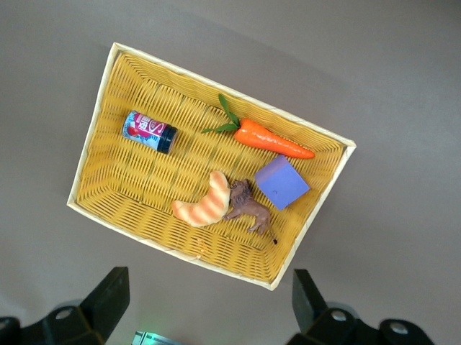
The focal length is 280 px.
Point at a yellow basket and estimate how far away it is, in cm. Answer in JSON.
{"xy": [127, 183], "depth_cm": 51.2}
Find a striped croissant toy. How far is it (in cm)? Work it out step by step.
Position in the image: (207, 212)
Opposite edges: (184, 220), (228, 186)
Size in pixels = √((228 − 184)² + (220 − 186)²) = 56 px
Real size ≈ 10.1 cm
Distance = focal length × real size / size in pixels = 280 × 10.1 / 56 = 50.5 cm
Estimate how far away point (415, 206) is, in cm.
51.0
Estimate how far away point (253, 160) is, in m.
0.492
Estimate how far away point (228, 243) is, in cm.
52.4
